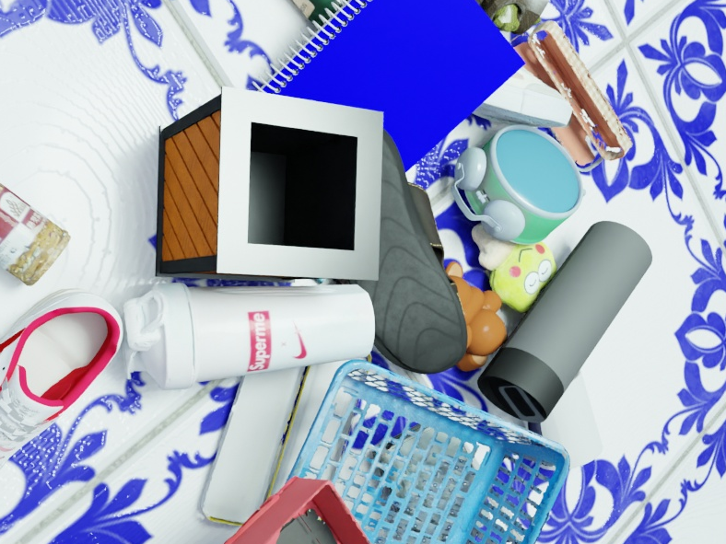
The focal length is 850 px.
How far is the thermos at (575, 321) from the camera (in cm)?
93.2
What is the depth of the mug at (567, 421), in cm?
96.4
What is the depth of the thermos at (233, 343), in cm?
76.8
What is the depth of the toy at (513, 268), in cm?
96.0
